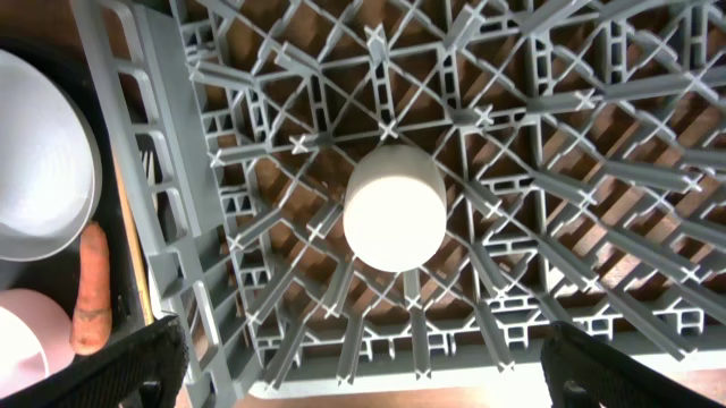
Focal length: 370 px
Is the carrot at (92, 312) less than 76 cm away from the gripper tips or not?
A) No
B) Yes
B) Yes
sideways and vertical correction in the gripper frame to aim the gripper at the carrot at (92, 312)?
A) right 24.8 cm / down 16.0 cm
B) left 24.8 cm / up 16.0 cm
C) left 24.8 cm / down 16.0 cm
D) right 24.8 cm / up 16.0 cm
C) left 24.8 cm / down 16.0 cm
